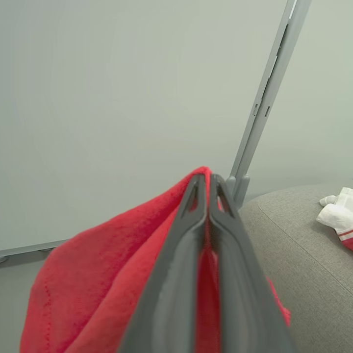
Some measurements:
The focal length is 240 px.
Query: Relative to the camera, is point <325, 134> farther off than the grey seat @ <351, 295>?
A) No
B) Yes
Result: B
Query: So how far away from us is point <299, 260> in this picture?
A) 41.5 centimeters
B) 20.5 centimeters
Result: A
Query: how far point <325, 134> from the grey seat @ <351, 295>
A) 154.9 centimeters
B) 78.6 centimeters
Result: B
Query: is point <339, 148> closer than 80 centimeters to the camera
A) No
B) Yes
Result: A
